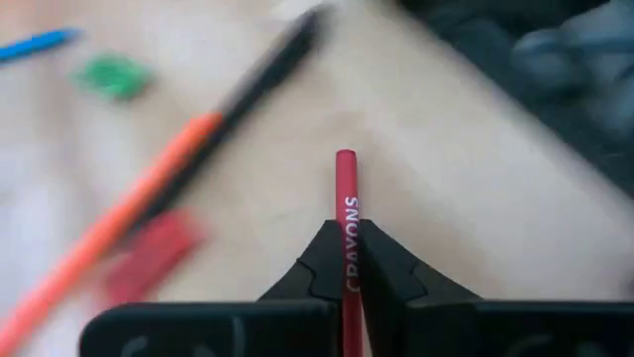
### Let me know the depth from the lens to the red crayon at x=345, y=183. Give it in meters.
0.114 m

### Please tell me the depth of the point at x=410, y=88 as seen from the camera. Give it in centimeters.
13.3 cm

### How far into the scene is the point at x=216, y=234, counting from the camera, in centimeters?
13.2 cm

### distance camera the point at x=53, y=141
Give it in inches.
7.1 in

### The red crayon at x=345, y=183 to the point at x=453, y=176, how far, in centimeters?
3.9 cm

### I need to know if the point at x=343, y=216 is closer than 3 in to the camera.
no

